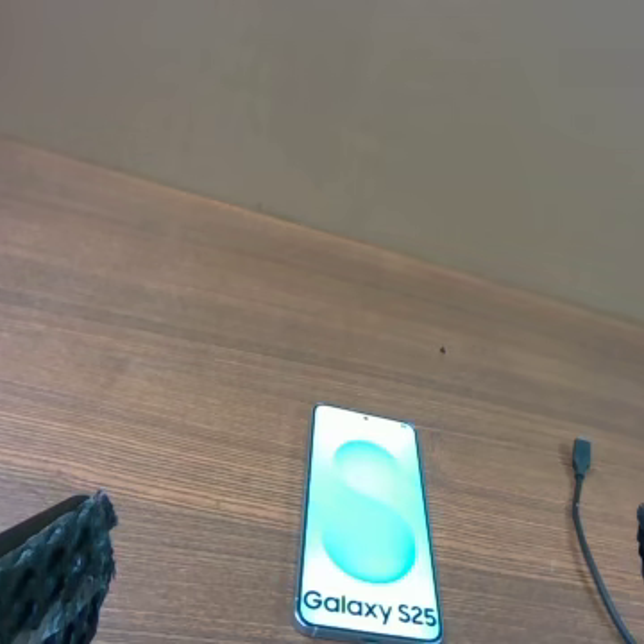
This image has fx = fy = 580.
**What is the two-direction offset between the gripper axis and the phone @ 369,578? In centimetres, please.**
Left: 0.8 centimetres, down: 15.8 centimetres.

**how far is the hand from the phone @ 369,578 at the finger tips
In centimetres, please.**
Roughly 20.1 centimetres.

